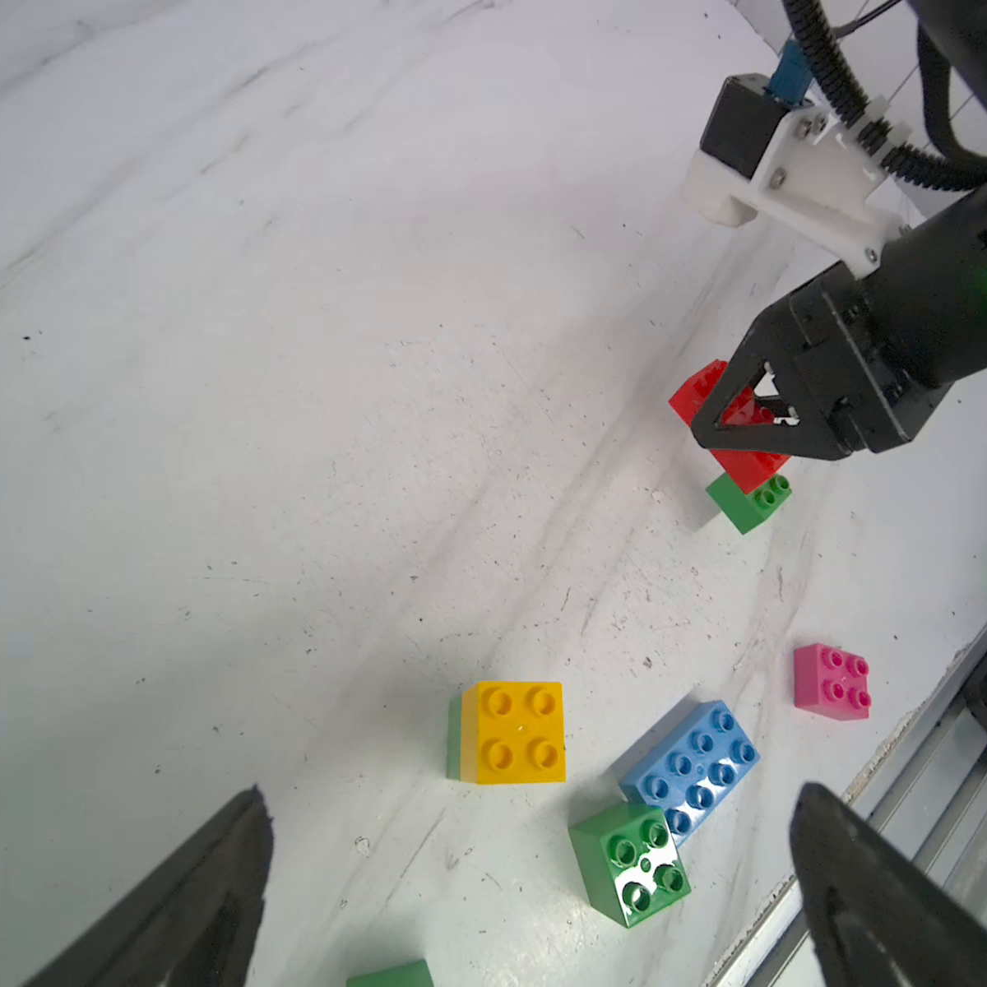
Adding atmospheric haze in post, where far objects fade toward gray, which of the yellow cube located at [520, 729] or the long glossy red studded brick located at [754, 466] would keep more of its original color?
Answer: The yellow cube
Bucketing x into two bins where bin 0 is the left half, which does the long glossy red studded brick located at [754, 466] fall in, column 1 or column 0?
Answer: Column 1
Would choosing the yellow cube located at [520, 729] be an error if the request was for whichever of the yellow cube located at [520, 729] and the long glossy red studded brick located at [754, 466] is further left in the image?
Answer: No
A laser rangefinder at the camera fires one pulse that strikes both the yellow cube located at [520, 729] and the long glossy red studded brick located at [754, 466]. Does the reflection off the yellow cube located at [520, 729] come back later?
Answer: No
